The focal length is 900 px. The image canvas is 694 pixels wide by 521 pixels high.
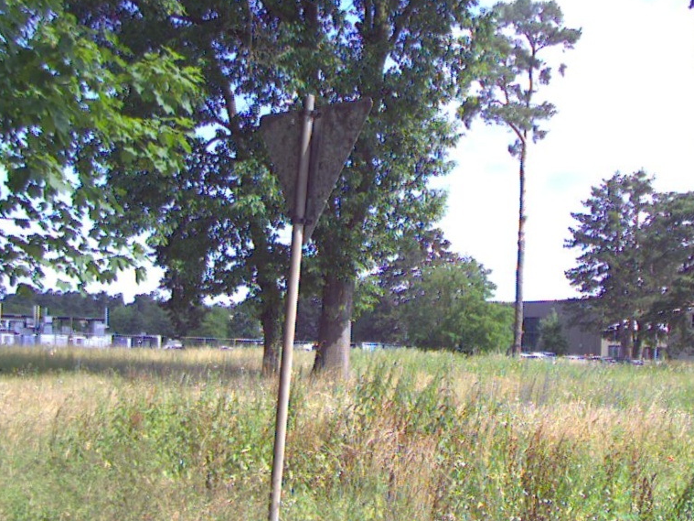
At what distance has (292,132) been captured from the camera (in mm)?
4993

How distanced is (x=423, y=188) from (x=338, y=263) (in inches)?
169

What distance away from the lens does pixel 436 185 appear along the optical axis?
3108cm

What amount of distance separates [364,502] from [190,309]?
32499 mm

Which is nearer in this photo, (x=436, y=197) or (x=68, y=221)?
(x=68, y=221)

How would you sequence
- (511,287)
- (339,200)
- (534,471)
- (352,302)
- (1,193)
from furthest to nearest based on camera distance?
(511,287) > (352,302) > (339,200) > (1,193) > (534,471)

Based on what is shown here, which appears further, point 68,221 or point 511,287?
point 511,287

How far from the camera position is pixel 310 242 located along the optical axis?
94.8ft

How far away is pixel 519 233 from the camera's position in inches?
2198

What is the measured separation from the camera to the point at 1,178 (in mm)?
5867

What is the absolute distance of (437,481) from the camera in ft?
23.3

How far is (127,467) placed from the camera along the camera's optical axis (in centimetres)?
541

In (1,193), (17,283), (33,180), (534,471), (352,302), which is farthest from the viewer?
(352,302)

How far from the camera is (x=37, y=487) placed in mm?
5191

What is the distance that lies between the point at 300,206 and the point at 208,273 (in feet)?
77.0

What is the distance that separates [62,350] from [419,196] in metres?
14.0

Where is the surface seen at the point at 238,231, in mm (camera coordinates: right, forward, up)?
(-3601, 29618, 884)

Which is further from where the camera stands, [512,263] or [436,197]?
[512,263]

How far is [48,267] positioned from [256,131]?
8.42 feet

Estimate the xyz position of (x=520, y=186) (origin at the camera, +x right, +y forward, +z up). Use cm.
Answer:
(1041, 5612, 417)

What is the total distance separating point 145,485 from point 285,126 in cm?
224

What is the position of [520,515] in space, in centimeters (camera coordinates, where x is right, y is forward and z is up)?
(122, 627, -172)

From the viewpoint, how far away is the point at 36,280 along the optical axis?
25.2 ft
